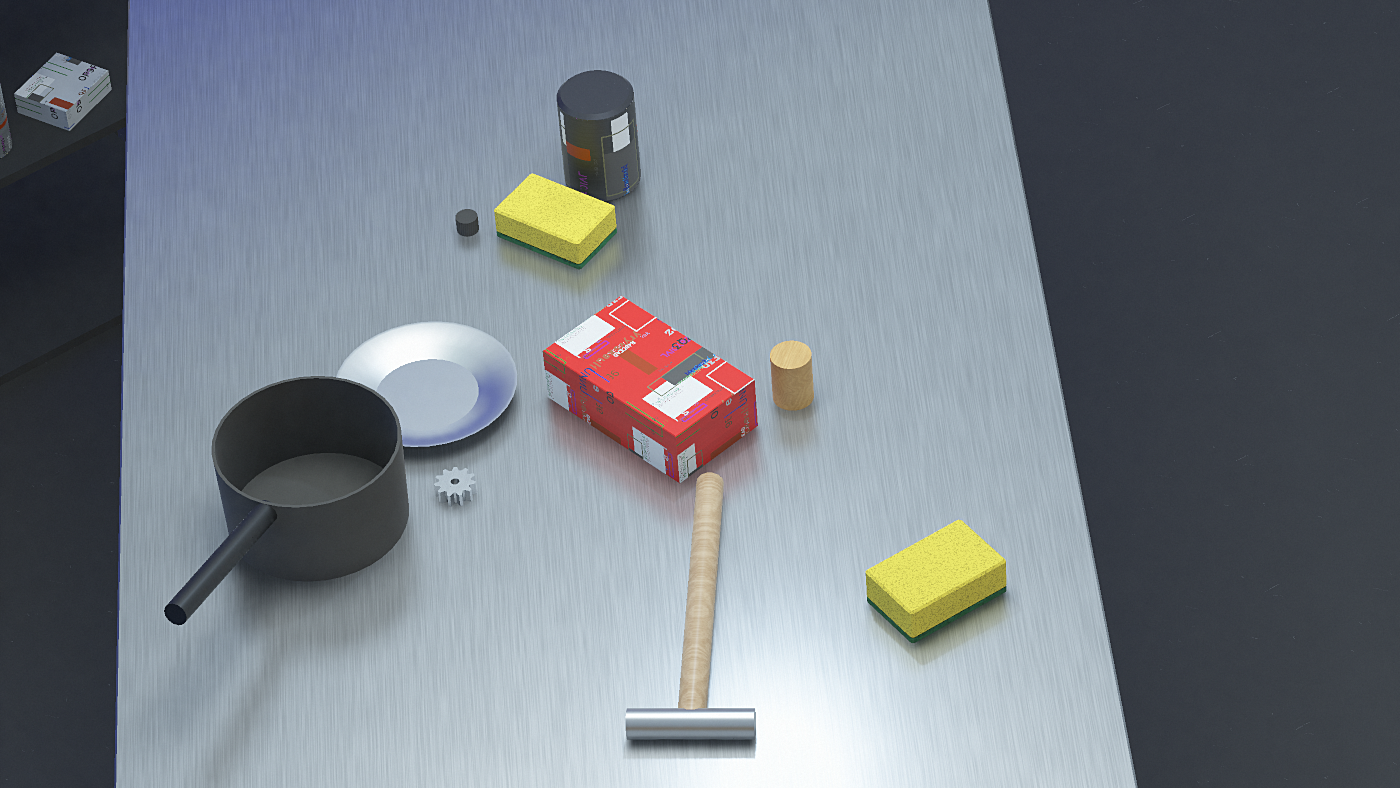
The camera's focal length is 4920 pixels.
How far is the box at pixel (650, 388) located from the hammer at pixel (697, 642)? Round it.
1ft

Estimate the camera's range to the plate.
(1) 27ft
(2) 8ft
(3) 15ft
(3)

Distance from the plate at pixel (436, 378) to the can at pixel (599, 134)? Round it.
1ft

